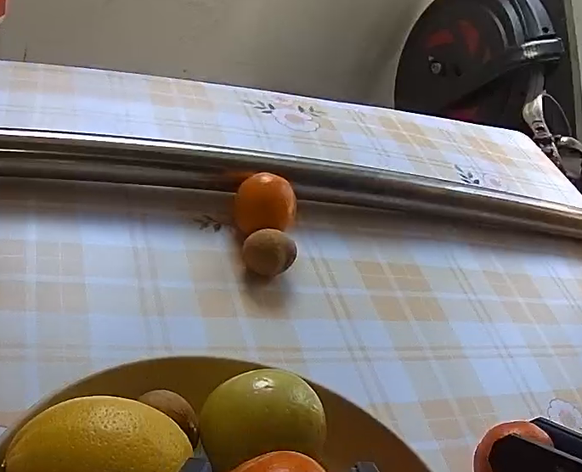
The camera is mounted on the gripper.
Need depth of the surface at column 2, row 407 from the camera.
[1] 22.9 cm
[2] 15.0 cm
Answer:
1
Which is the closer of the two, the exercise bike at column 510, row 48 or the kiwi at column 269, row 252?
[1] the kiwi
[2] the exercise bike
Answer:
1
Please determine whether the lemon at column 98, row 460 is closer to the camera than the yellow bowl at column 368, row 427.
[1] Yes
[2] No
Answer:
1
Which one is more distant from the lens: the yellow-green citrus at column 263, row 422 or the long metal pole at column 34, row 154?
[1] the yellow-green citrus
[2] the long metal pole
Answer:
2
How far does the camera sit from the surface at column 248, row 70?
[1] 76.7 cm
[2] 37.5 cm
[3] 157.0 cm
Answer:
3
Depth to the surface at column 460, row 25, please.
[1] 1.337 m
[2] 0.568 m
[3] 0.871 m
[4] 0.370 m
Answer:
1
